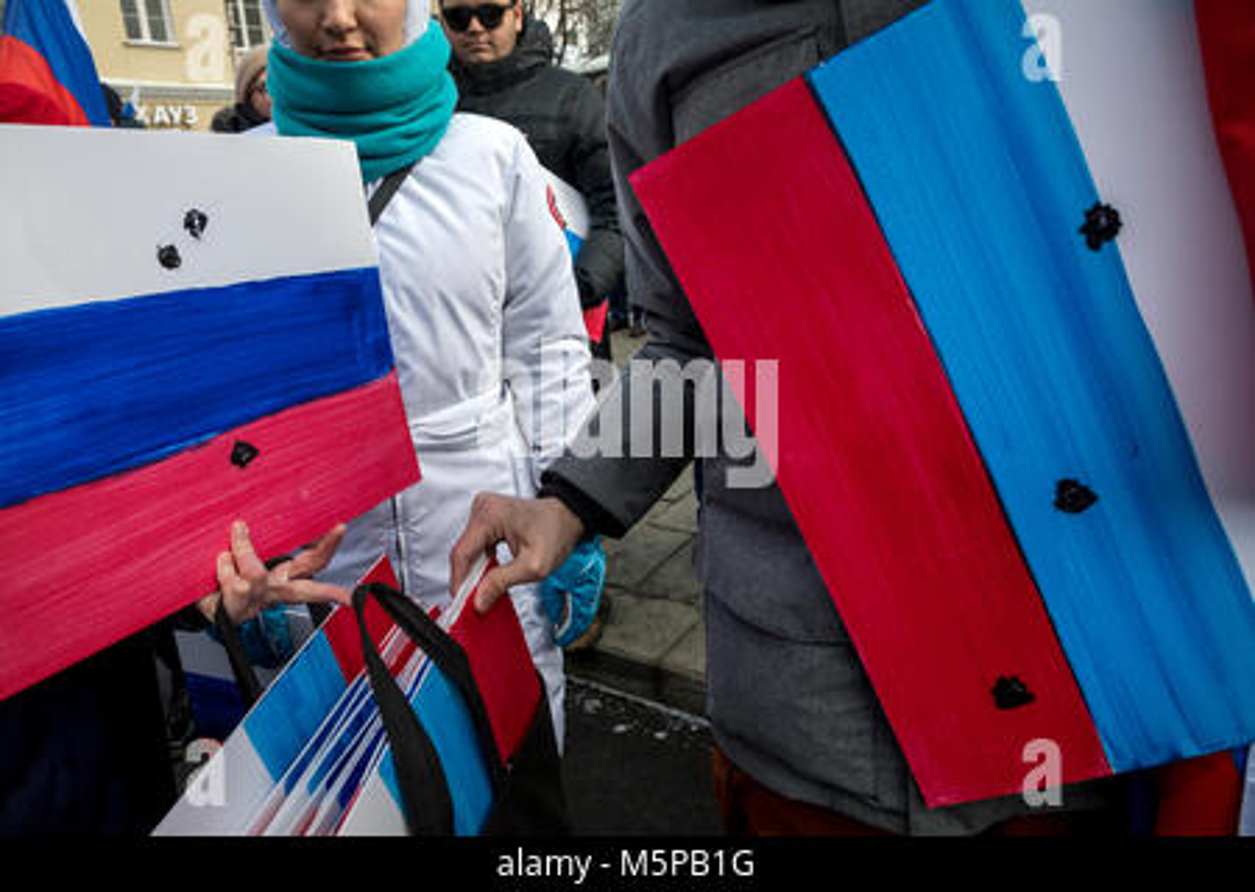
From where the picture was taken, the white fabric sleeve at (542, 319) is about 144.9 cm away.
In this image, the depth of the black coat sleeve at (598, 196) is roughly 222.7 cm.
